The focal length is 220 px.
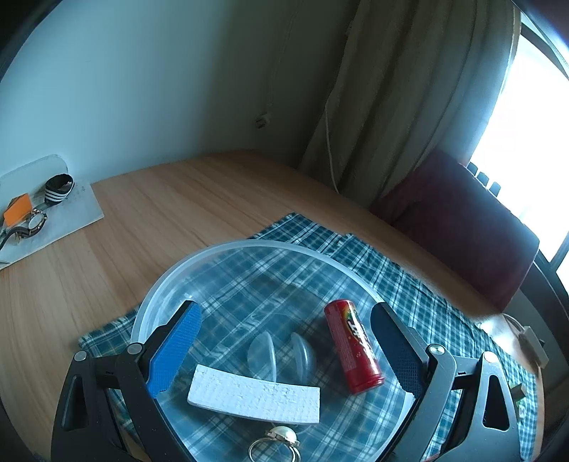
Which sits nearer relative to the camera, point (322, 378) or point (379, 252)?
point (322, 378)

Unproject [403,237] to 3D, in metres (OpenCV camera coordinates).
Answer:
(0.275, -0.005, 0.452)

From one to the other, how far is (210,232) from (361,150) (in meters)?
0.576

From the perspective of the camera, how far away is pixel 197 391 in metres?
0.107

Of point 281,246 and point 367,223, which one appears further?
point 367,223

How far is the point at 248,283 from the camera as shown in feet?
0.700

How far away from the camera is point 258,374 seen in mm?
141

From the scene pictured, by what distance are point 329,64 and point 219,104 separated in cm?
41.6

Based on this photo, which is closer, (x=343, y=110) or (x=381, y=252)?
(x=381, y=252)

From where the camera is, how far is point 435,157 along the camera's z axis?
1.514 ft

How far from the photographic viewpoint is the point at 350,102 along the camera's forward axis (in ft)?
1.824

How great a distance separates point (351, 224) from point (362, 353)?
286 millimetres

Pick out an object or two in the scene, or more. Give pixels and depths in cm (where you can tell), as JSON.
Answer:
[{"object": "pearl ring", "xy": [278, 438]}, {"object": "clear plastic bowl", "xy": [249, 245]}, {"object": "white foam strip", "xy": [254, 395], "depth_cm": 11.6}, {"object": "dark red chair", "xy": [462, 227], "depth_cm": 42.5}, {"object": "red can", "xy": [352, 348], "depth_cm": 15.6}, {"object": "white tray", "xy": [85, 217]}]

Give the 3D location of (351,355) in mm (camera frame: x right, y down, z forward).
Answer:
(54, 93, 153)

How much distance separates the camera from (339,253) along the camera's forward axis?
0.305 m

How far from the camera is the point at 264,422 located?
0.364 feet

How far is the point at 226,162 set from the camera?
0.448m

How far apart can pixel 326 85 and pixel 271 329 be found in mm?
732
